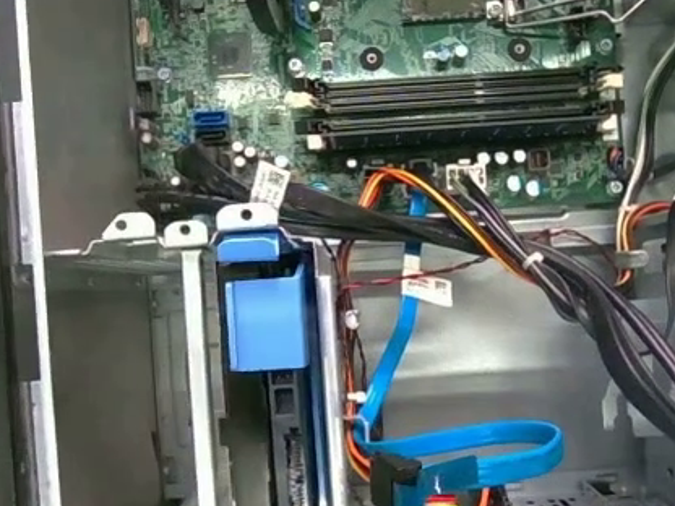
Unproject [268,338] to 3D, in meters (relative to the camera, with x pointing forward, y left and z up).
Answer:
(0.186, 0.020, -0.025)

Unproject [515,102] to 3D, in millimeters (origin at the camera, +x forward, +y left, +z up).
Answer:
(323, -89, 75)

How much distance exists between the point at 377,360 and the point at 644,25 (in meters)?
0.228

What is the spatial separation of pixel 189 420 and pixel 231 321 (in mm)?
177

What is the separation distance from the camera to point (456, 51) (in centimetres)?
32.5

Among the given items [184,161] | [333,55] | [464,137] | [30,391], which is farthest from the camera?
[333,55]

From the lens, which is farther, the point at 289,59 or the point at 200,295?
the point at 289,59

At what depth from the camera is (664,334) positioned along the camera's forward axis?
0.813ft

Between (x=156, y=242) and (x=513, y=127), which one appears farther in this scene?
(x=513, y=127)

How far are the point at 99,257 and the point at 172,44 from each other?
0.171 m

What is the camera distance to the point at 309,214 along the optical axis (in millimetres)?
266

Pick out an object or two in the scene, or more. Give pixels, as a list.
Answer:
- blue flat cable (494, 464)

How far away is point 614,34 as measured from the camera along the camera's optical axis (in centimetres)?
32.9

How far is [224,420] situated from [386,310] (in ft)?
0.544

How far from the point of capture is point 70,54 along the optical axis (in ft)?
0.833

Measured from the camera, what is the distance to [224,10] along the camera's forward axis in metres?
0.339

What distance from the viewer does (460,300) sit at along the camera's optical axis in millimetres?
343

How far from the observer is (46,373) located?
0.178 meters
